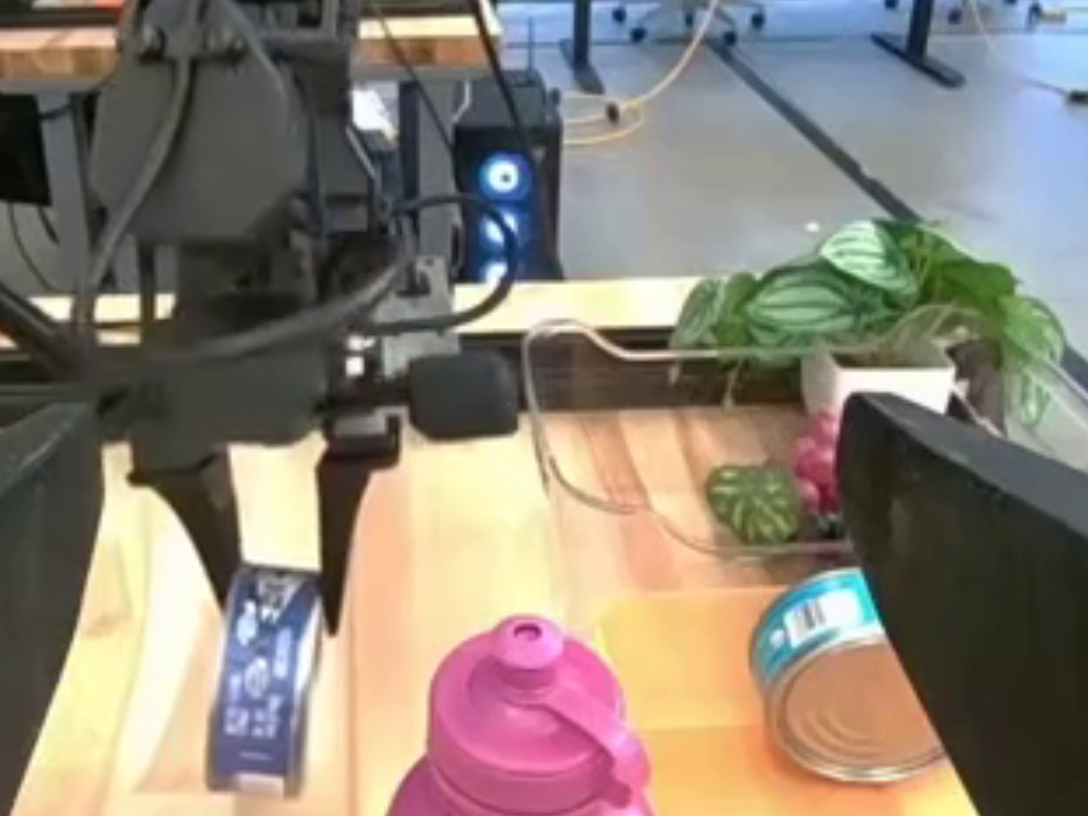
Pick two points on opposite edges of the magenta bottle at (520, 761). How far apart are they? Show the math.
Physical size ≈ 5.2 cm
Edge pixels: (421, 761), (645, 761)
Apparent size = 645 - 421 = 224 px
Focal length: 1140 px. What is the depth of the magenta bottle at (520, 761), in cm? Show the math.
Depth = focal length × physical size / apparent size = 1140 × 5.2 / 224 = 26.5 cm
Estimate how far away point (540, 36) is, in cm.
449.2
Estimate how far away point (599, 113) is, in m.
3.952
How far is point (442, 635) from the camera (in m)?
0.541
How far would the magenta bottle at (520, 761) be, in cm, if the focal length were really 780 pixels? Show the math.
Depth = focal length × physical size / apparent size = 780 × 5.2 / 224 = 18.1 cm
